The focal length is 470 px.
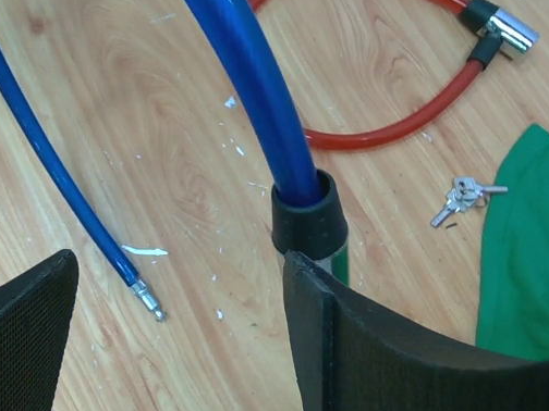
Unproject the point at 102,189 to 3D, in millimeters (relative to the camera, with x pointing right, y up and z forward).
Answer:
(-130, 12, 341)

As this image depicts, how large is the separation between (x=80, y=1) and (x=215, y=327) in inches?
11.37

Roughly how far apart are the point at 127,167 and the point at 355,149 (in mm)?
178

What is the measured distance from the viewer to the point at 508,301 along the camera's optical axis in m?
0.376

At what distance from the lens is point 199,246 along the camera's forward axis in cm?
34.6

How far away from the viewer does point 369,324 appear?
90 millimetres

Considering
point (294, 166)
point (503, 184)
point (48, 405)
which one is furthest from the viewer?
point (503, 184)

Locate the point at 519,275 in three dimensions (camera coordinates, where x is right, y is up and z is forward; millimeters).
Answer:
(178, -52, 378)

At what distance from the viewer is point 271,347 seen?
341mm

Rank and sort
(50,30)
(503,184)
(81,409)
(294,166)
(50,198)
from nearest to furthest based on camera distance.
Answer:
(294,166) < (81,409) < (50,198) < (50,30) < (503,184)

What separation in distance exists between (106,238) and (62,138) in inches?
3.56

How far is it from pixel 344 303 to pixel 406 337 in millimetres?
18

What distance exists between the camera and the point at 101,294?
0.325 m

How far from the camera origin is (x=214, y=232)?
1.150 feet

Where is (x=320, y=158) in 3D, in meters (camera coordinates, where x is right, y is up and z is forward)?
(0.035, 0.037, 0.380)

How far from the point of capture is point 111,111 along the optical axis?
35.6cm

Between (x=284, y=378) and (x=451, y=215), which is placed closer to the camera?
(x=284, y=378)

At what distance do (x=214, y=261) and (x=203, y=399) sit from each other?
0.097 meters

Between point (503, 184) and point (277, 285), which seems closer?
point (277, 285)

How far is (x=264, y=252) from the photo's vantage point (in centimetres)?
35.5

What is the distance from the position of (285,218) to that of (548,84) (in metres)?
0.376

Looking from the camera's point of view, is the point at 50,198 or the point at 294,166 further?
the point at 50,198

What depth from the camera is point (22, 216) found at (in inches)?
12.80
